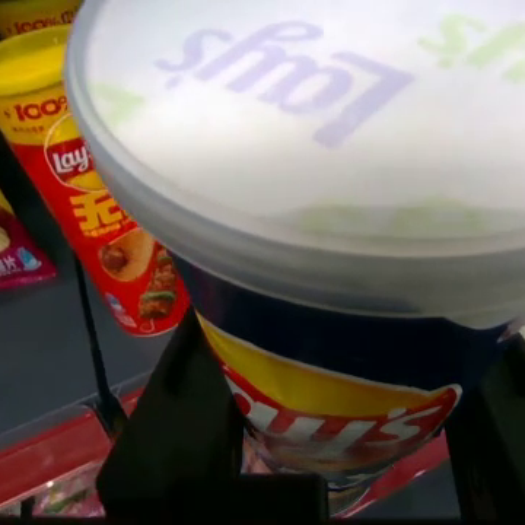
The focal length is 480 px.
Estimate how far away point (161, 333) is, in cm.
35.9
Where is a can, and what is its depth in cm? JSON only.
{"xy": [13, 72], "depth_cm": 23.0}
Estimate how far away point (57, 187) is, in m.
0.263
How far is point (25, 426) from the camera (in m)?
0.321
